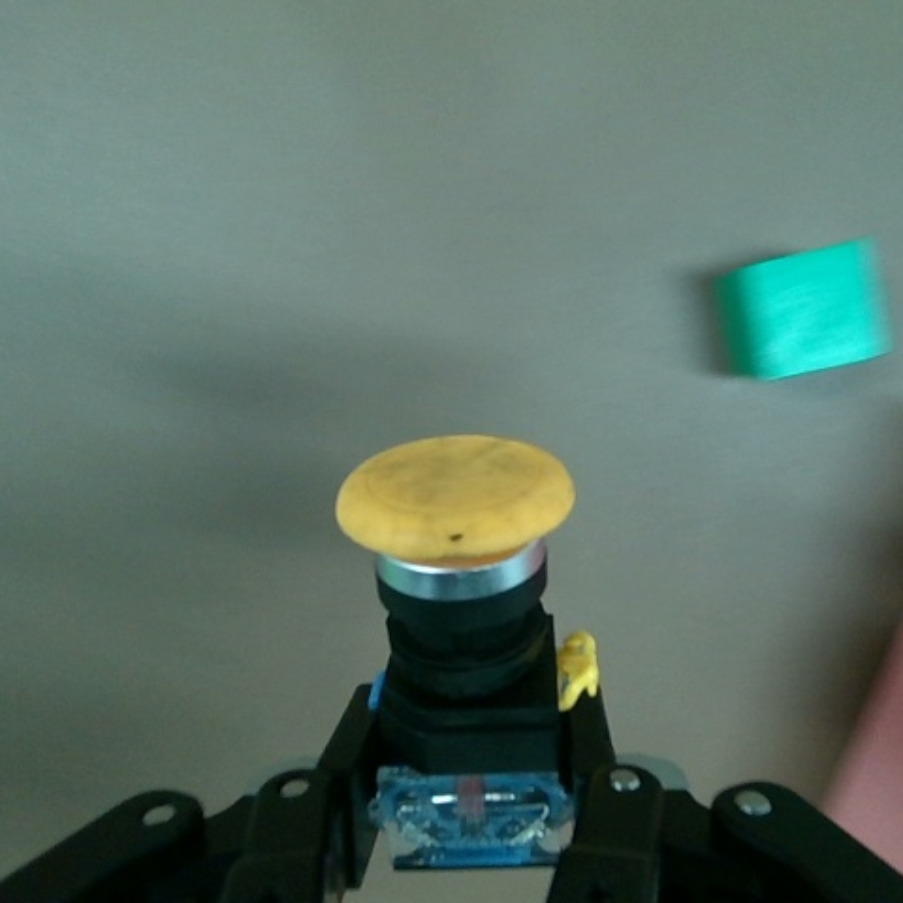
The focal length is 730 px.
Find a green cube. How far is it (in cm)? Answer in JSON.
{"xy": [798, 311], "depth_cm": 29.7}
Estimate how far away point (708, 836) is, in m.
0.108
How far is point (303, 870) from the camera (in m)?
0.090
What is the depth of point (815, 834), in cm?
10.0
